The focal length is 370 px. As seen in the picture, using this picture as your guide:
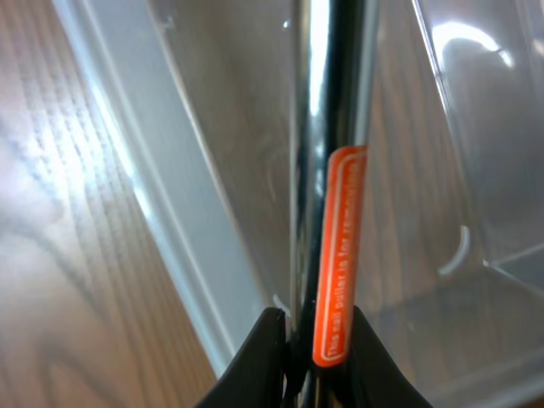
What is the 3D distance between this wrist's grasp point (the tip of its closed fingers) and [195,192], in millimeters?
174

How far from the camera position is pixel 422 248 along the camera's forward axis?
25.5cm

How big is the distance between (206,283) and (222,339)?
0.043 meters

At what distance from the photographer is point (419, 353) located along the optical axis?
26.8cm

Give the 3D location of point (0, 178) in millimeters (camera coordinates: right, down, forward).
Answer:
(-176, -17, 254)

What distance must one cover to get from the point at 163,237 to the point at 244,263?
0.057 meters

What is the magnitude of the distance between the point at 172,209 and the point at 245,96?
0.293 feet

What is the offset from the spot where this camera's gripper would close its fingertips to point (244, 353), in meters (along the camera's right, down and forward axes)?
(-0.013, -0.007, -0.025)

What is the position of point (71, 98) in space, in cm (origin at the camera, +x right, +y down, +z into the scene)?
(-12.7, -6.8, 24.5)

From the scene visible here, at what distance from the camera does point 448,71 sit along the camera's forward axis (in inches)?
9.28

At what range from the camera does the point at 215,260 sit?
0.260 meters

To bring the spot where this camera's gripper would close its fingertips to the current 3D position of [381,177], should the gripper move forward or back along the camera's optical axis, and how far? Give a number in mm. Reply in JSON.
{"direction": "forward", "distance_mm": 153}

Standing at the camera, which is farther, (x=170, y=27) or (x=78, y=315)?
(x=78, y=315)

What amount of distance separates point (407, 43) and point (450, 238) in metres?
0.138

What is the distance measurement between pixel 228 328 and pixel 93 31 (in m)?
0.215

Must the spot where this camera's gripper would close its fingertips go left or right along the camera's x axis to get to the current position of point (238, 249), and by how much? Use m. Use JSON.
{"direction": "left", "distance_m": 0.031}

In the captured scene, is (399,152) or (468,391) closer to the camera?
(399,152)

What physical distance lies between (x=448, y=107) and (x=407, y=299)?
0.457 feet

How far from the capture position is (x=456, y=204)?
0.249 meters

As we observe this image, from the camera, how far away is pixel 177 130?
0.247m

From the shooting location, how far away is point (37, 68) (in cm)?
24.3

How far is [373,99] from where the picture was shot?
0.236m

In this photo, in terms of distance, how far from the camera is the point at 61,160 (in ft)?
0.825

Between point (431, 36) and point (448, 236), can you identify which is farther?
point (448, 236)

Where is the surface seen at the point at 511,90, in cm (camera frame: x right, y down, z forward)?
(16.4, -7.8, 23.6)
